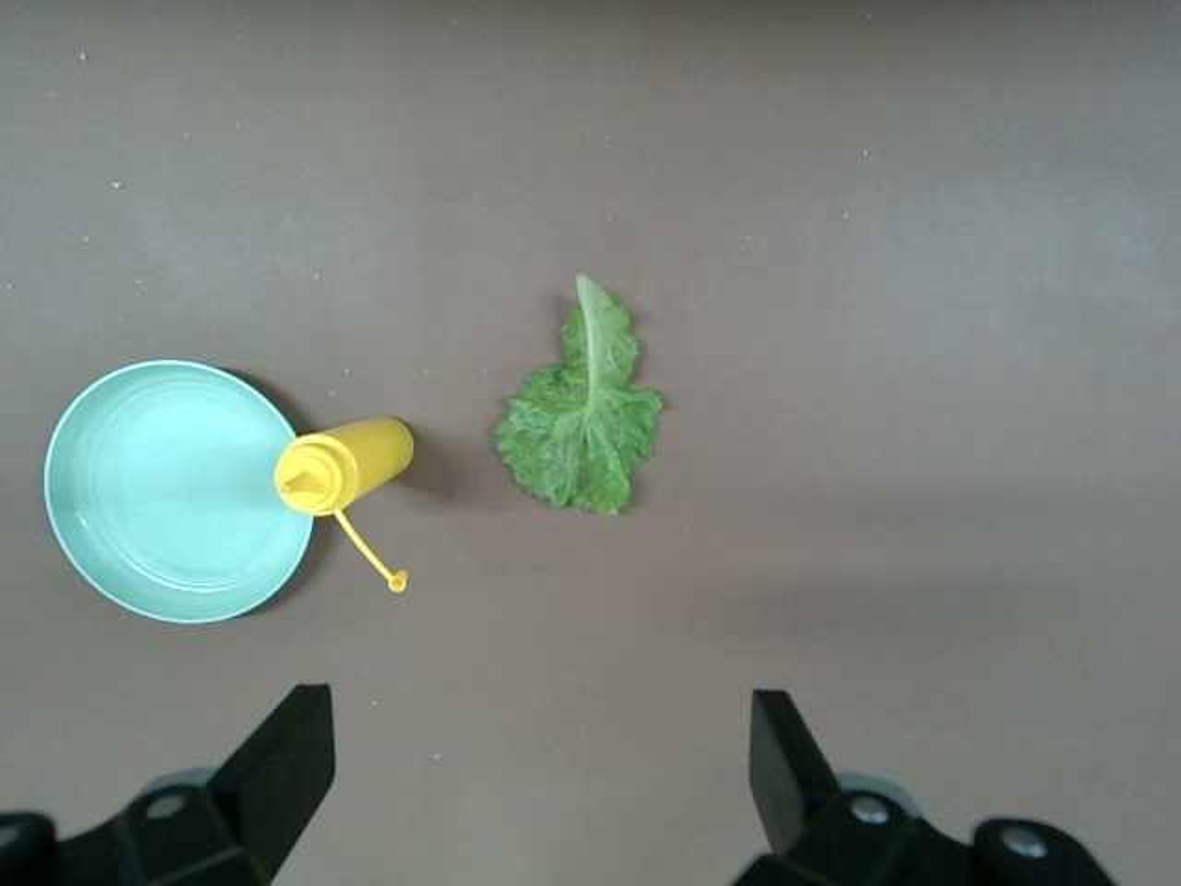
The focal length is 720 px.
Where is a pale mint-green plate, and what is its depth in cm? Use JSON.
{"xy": [170, 515], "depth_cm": 54.5}
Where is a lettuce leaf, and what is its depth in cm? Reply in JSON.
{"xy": [576, 432], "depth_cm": 52.7}
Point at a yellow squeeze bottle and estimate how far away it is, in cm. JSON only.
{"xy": [334, 466], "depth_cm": 39.5}
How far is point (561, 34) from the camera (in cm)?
50.2
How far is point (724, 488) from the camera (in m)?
0.548
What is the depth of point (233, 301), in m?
0.528
